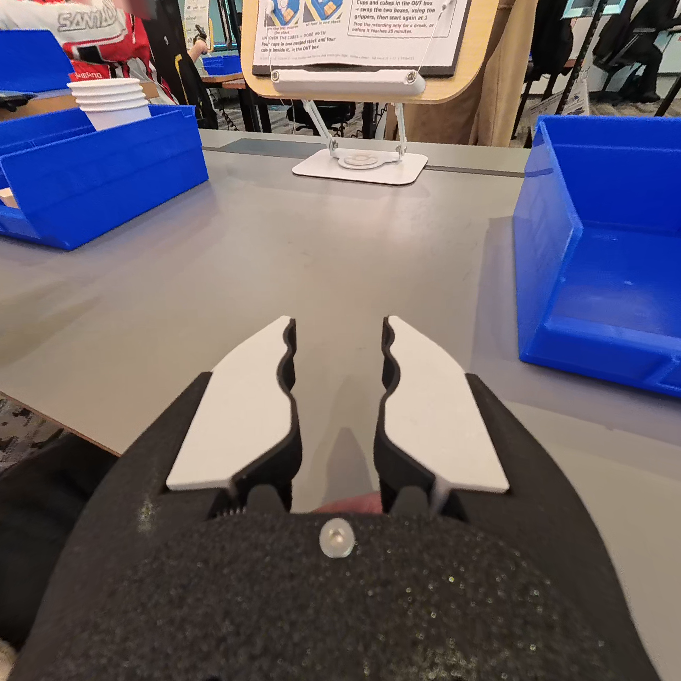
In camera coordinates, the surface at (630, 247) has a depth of 30.7 cm.
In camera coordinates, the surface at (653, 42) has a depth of 360.6 cm.
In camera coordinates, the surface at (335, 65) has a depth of 38.3 cm.
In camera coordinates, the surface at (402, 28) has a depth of 35.1 cm.
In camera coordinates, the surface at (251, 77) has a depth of 42.9 cm.
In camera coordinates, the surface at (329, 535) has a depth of 5.1 cm.
